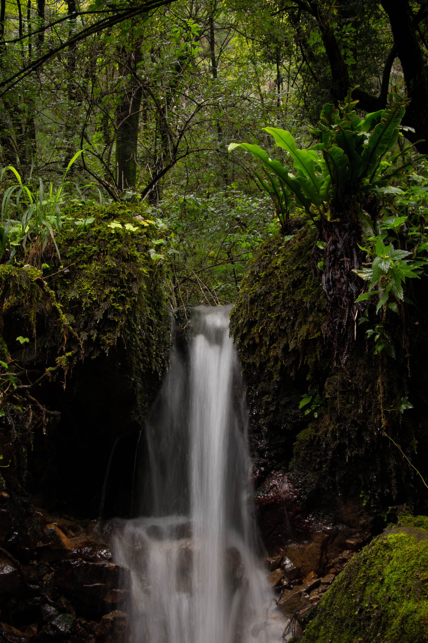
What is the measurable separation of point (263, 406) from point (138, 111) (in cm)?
438

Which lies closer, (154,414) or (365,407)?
(365,407)

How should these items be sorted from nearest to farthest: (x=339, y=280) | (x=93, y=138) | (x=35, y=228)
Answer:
(x=339, y=280) → (x=35, y=228) → (x=93, y=138)

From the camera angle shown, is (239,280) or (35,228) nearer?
(35,228)

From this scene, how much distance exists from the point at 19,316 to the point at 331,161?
2645 millimetres

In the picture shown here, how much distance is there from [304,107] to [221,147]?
1321 millimetres

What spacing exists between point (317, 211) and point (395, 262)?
1080 millimetres

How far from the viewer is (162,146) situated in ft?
21.7

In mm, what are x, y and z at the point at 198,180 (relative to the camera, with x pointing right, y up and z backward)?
(-263, 2335, -7983)

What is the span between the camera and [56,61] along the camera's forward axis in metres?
6.07

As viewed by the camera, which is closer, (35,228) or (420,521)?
(420,521)

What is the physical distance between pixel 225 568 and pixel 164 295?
2.51 metres

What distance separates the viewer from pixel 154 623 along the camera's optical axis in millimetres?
3591

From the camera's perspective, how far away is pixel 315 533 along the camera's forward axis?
11.6 feet

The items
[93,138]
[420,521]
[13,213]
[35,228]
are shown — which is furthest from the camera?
[93,138]

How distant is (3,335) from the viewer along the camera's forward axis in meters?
3.80

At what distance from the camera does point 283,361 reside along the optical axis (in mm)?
3763

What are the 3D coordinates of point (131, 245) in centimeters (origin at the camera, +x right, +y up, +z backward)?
(-75, 68, -423)

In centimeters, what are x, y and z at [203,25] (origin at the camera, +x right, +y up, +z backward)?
(-21, 534, -882)

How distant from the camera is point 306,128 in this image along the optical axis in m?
9.29

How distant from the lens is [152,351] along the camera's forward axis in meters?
4.22

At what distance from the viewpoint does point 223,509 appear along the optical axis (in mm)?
4093

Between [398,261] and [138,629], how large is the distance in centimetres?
332
